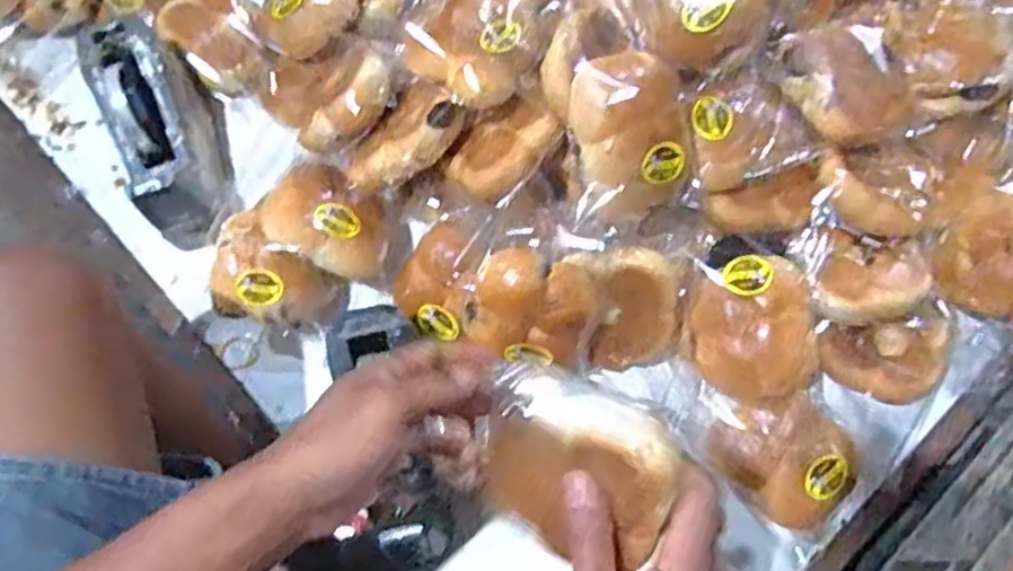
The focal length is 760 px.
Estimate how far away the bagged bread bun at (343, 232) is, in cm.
67.4
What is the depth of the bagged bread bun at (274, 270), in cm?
68.2
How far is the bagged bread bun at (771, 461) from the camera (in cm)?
64.1
